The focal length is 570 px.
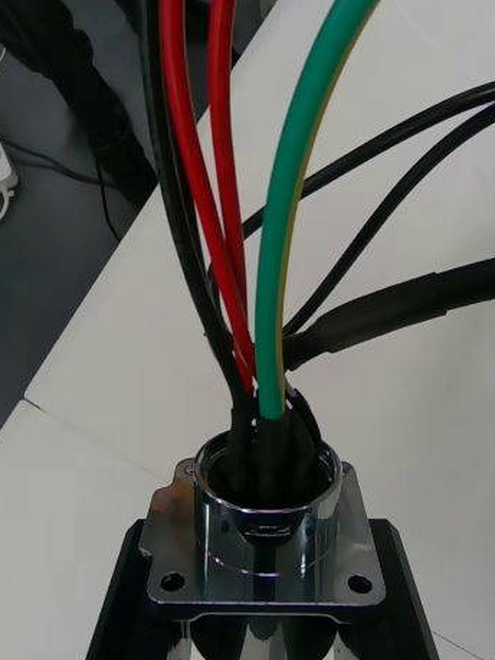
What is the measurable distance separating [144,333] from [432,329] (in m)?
0.174

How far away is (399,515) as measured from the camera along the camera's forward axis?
300 millimetres

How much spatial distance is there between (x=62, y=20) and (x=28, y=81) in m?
1.004

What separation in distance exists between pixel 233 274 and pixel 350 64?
1.231 ft

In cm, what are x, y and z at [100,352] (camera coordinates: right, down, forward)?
(-9.1, 1.3, 35.6)

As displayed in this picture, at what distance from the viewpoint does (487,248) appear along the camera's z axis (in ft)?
1.111

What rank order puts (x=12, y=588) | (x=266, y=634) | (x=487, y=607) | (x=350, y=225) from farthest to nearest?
(x=350, y=225) > (x=12, y=588) > (x=487, y=607) > (x=266, y=634)

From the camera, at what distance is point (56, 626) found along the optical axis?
311 mm

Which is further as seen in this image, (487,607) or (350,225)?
(350,225)

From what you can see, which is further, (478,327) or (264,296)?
(478,327)

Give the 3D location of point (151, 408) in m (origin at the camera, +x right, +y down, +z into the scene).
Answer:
(-0.056, 0.045, 0.340)

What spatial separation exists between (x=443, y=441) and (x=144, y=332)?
0.614 ft

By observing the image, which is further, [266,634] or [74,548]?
[74,548]

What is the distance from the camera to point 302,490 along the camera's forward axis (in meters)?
0.095

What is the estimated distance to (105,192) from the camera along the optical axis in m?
1.225

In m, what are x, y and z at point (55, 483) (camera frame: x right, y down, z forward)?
(-0.109, 0.087, 0.335)

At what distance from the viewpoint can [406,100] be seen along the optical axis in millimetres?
380

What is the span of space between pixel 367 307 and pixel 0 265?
1.257 meters

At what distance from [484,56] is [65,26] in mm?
370

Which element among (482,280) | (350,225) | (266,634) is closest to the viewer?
(482,280)

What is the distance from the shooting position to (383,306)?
0.253 ft

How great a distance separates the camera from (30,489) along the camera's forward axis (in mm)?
336

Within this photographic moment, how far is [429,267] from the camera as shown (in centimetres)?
34.1
